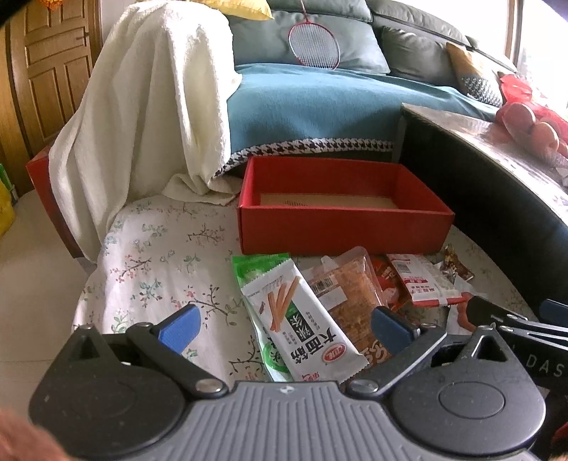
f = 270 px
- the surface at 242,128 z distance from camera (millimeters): 387
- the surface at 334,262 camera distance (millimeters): 308
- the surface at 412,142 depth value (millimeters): 460
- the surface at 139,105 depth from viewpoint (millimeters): 306
